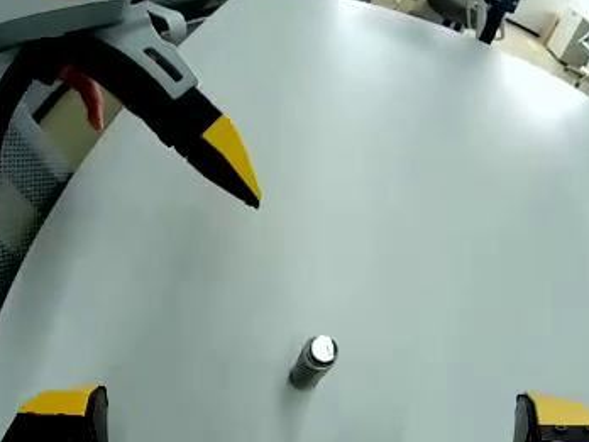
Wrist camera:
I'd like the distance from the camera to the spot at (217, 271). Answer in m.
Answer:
0.225
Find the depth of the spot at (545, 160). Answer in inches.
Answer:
14.6
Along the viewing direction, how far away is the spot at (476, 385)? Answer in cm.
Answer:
19.9
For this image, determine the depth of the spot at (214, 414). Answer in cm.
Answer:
17.3
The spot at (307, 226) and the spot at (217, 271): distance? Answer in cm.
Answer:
7.2
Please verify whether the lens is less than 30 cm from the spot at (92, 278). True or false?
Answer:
true
